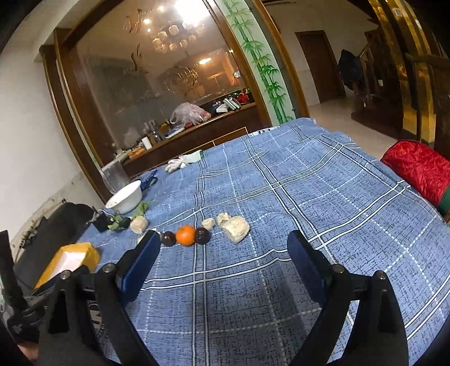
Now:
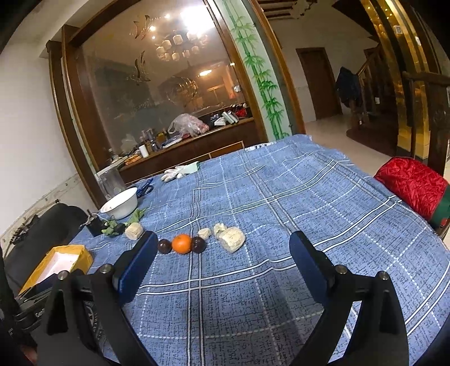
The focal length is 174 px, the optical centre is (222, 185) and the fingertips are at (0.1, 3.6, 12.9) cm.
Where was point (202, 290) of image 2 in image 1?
[207, 282]
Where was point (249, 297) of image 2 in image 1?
[254, 290]
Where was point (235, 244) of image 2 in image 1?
[240, 234]
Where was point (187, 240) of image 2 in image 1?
[191, 232]
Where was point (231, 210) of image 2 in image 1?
[236, 198]
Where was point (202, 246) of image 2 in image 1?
[206, 237]
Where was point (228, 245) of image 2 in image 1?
[232, 235]
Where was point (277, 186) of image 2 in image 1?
[281, 171]
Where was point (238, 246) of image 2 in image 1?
[243, 236]
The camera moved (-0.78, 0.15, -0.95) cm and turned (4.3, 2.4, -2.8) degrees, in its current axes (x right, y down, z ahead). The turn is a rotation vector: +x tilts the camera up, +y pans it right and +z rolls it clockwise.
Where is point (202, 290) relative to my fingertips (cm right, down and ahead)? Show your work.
Same point in image 1: (207, 282)
Lens distortion: too large to triangulate
Depth ≈ 19.2 cm
Right of the camera ≈ -2.6 cm
Down from the camera ≈ 13.3 cm
From the fingertips = (right, down, depth) - fingertips = (-2.6, 13.3, 19.2) - (0.1, 3.6, 12.9) = (-2.7, 9.7, 6.3) cm
Would the fingertips close on that exact spot? no
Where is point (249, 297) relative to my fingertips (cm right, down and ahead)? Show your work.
Same point in image 1: (254, 290)
Lens distortion: too large to triangulate
Depth ≈ 16.4 cm
Right of the camera ≈ 3.0 cm
Down from the camera ≈ 12.5 cm
From the fingertips = (right, down, depth) - fingertips = (3.0, 12.5, 16.4) - (0.1, 3.6, 12.9) = (2.9, 8.9, 3.5) cm
Would the fingertips close on that exact spot? no
